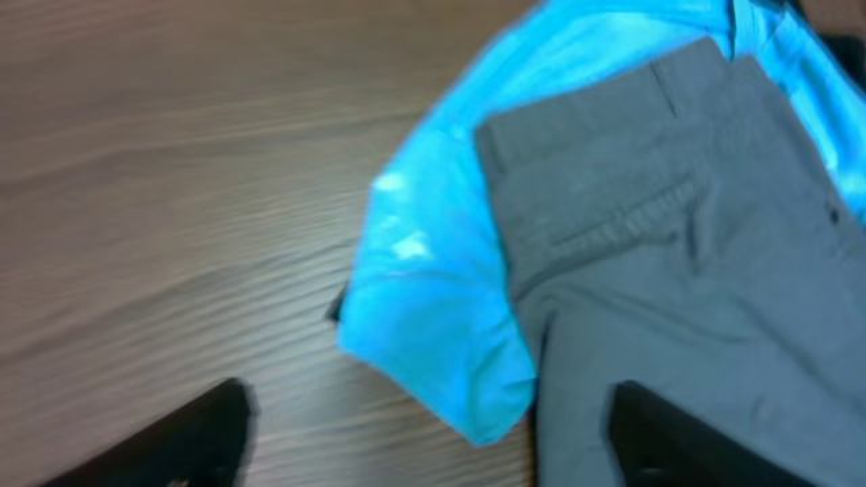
Prompt: How far is it from the fingertips to the grey cloth located at column 684, row 242?
A: 0.199 m
B: 0.288 m
Response: B: 0.288 m

Prompt: How big is the gap between the gripper tips and the blue T-shirt located at column 428, row 322?
A: 0.308 m
B: 0.217 m
Response: B: 0.217 m

